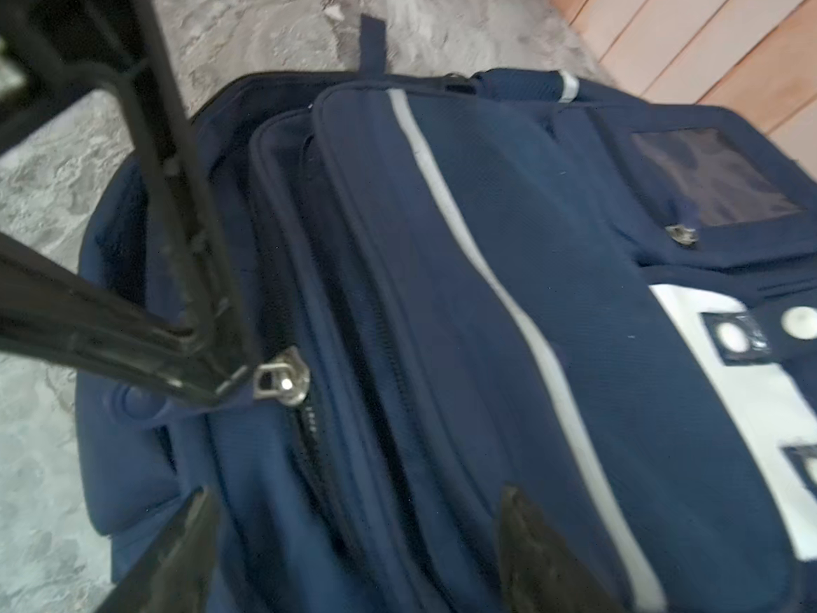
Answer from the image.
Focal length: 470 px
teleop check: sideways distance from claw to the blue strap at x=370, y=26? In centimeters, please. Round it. right by 2
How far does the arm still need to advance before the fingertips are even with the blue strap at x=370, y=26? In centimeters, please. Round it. 40
